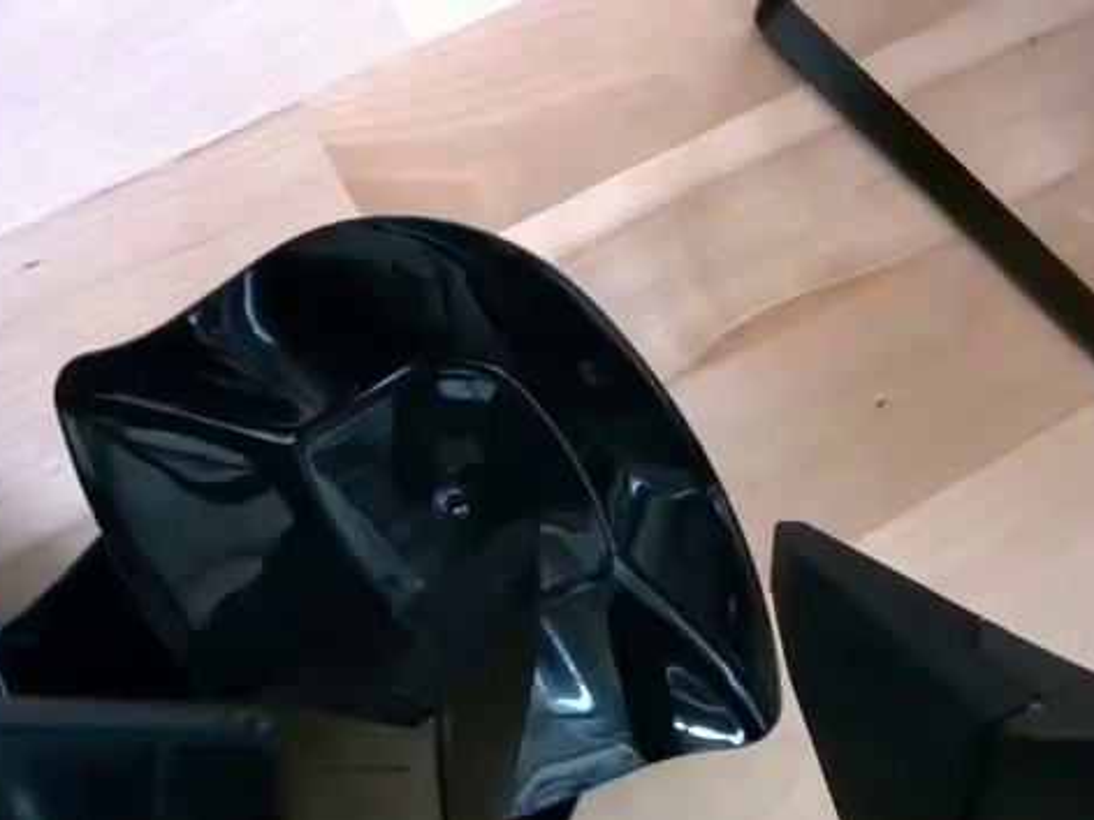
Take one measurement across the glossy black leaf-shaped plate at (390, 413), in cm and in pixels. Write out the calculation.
Real size ≈ 7.9 cm
Edge pixels: (185, 677), (674, 406)
Size in the image = √((674 − 185)² + (677 − 406)²) = 559 px
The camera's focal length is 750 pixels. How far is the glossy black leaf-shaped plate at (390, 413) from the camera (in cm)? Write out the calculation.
Depth = focal length × real size / size in the image = 750 × 7.9 / 559 = 10.6 cm
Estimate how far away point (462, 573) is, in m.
0.086
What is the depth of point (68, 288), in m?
0.156
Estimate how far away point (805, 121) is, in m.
0.174
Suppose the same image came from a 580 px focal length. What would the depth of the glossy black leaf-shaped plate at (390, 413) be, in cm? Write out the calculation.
Depth = focal length × real size / size in the image = 580 × 7.9 / 559 = 8.2 cm
